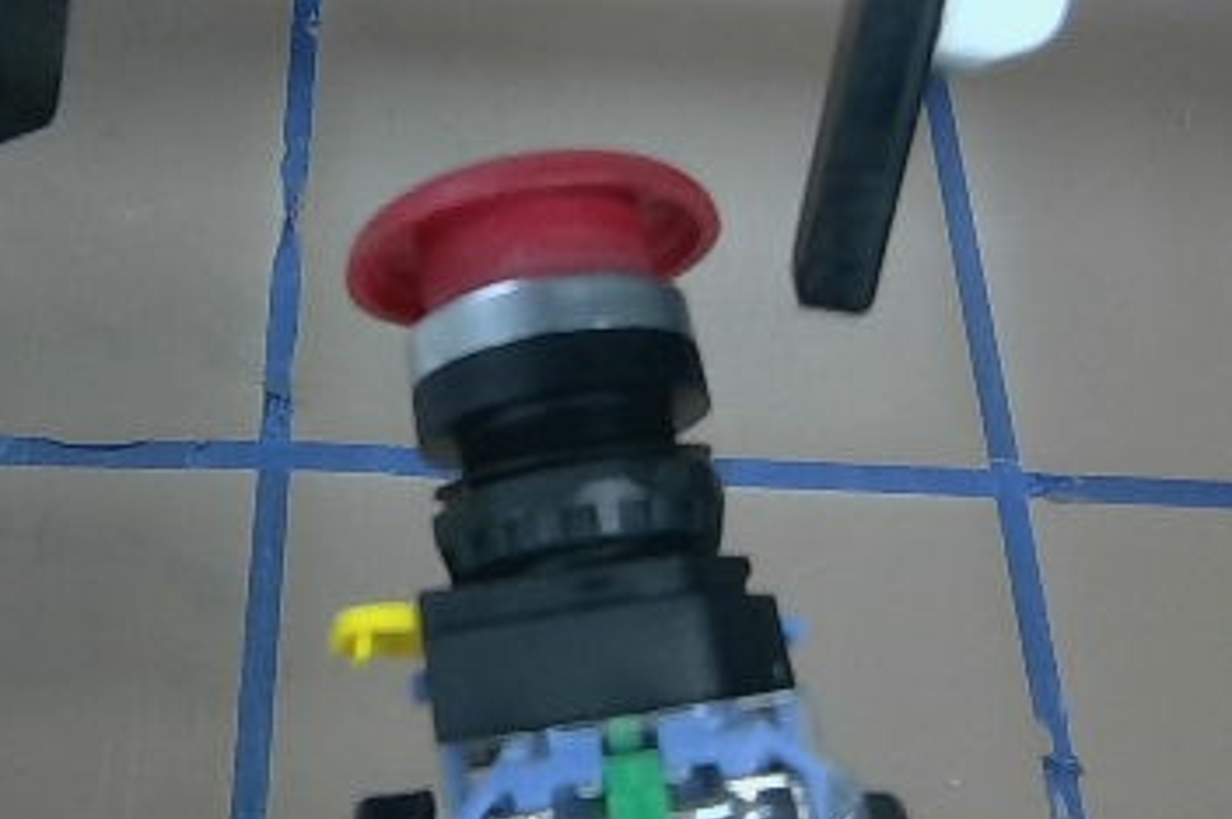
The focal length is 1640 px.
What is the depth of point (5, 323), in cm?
48.2
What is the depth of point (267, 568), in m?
0.459
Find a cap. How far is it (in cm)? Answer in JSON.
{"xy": [533, 225], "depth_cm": 16.6}
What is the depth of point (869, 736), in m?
0.454
